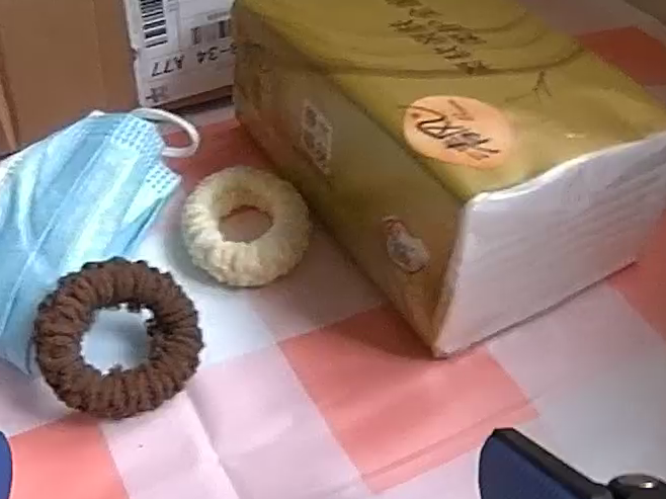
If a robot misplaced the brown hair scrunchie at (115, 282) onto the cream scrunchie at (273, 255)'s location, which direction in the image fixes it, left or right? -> Left
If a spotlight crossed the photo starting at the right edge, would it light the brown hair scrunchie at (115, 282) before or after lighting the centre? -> After
